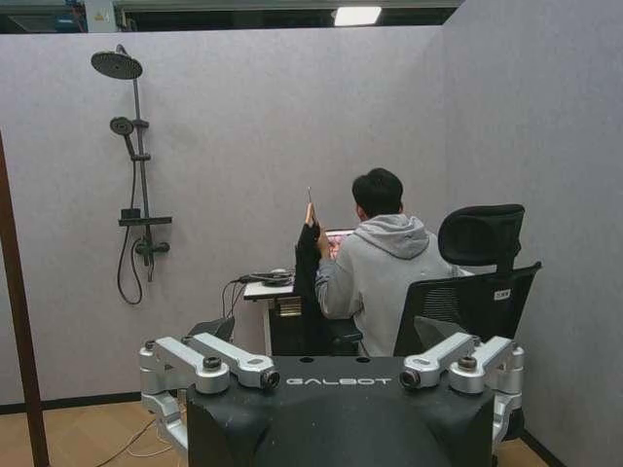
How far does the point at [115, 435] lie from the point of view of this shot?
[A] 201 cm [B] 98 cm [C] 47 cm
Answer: [A] 201 cm
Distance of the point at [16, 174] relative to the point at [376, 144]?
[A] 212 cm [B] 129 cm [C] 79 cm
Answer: [A] 212 cm
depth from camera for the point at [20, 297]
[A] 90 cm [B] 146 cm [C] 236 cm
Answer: [B] 146 cm
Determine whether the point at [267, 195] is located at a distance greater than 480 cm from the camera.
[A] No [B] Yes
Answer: [A] No
